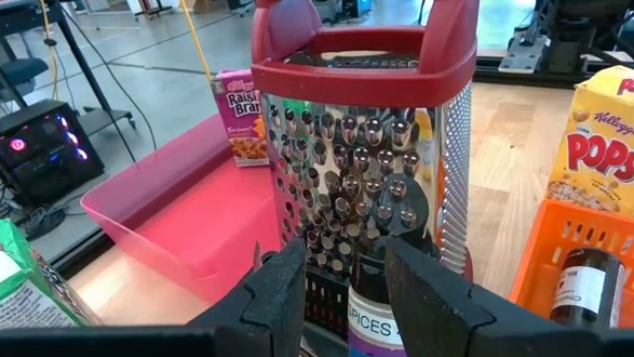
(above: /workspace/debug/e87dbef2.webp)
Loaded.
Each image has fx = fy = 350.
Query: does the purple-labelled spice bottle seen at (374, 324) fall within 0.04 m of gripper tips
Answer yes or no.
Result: no
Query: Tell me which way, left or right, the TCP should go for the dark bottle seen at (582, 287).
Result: right
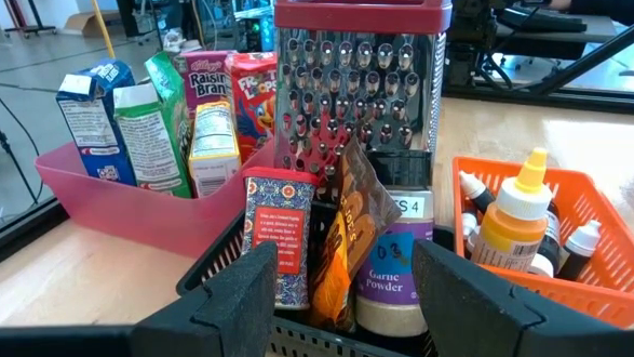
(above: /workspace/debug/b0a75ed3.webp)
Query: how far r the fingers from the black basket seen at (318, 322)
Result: 0.106 m
